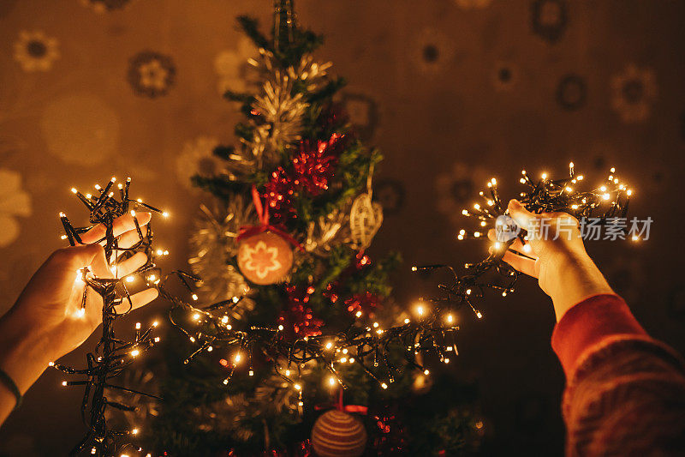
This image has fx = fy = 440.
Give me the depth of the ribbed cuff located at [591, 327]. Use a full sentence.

The z-distance from the camera to the ribbed cuff located at [591, 327] is 45.5 cm.

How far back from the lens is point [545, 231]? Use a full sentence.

The depth of point [545, 231] is 57.5 cm.

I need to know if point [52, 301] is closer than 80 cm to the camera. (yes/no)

Yes.

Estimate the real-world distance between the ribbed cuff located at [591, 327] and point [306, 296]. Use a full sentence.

Taking depth into account, the ribbed cuff located at [591, 327] and point [306, 296] are 38.3 cm apart.

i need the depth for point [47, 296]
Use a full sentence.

The distance from the camera to point [47, 296] is 51.1 cm.

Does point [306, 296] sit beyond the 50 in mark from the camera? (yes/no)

No.

